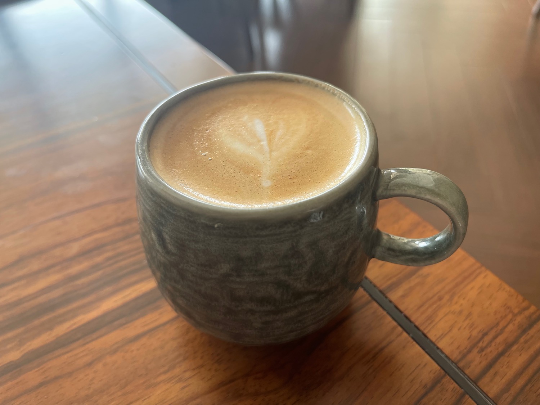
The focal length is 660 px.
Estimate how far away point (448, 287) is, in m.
0.290
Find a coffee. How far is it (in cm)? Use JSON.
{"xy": [258, 143], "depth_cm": 26.4}
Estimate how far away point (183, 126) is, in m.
0.266
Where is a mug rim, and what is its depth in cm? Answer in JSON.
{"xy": [251, 211], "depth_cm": 21.2}
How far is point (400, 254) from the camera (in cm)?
25.6
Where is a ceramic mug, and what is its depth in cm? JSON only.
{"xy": [281, 239], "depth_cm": 21.5}
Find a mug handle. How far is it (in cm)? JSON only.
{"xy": [430, 194], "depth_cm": 23.3}
